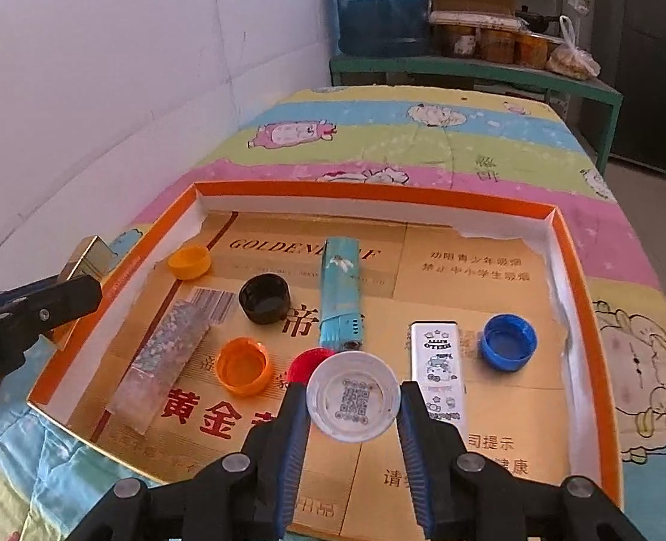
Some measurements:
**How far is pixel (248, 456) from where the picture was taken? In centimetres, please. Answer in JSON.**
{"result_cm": 7.9}

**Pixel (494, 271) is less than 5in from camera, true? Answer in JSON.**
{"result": false}

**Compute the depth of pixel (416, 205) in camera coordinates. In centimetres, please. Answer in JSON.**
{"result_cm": 26.8}

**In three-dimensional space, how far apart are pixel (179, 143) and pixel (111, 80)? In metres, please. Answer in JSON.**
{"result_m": 0.136}

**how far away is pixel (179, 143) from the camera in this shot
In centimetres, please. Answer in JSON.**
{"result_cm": 41.8}

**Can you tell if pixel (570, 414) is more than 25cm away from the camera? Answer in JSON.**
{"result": false}

